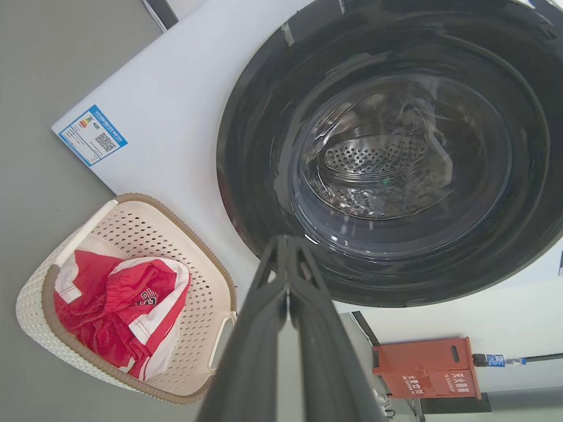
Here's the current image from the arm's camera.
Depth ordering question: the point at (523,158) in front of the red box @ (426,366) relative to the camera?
Yes.
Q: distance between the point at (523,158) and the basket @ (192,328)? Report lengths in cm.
58.0 cm.
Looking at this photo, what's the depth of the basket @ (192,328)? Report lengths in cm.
53.8 cm.
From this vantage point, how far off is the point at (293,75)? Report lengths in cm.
31.9 cm.
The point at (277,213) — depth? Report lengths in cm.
45.7 cm.
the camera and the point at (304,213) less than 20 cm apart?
No.
